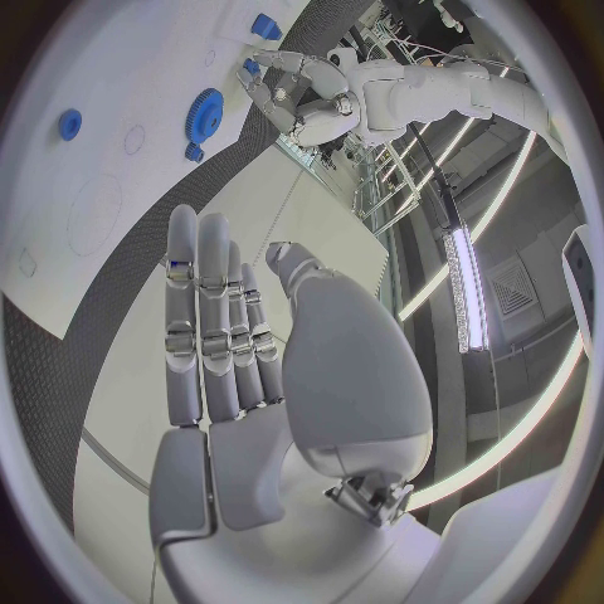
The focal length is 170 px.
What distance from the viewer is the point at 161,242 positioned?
9.33 inches

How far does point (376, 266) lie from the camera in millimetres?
1264

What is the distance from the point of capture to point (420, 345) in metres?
1.800

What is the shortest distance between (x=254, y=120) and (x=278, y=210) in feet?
2.402

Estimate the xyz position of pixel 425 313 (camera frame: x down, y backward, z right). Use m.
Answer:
(0.136, -1.847, 1.725)

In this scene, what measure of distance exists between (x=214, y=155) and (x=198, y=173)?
4.5 centimetres

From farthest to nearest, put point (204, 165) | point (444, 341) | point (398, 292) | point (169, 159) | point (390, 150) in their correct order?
point (398, 292) > point (444, 341) > point (390, 150) > point (204, 165) > point (169, 159)

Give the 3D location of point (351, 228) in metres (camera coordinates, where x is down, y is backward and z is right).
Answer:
(-0.427, -1.156, 0.410)

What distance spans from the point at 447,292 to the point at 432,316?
1.048ft

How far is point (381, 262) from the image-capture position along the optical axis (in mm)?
1270

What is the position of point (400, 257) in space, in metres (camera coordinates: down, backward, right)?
(-0.549, -2.308, 1.640)

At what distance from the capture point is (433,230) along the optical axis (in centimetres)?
191.9

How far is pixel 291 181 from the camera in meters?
1.004

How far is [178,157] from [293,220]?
948mm

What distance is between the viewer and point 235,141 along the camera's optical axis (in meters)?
0.287

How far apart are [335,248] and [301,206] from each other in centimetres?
33.1

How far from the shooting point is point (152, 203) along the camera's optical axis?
6.26 inches

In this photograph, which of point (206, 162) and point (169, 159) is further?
point (206, 162)

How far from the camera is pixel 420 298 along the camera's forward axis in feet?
5.273

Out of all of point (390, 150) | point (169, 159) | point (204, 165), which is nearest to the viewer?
point (169, 159)

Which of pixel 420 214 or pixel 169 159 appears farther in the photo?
pixel 420 214

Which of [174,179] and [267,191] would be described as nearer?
[174,179]

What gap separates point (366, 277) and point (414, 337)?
1.323m
